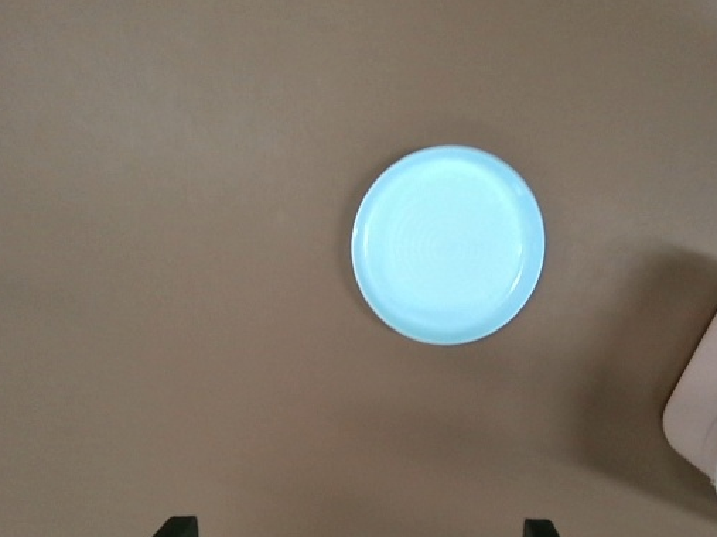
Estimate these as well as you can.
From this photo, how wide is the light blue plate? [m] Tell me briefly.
Best guess: 0.187 meters.
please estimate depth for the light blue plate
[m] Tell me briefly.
Close to 0.530 meters.
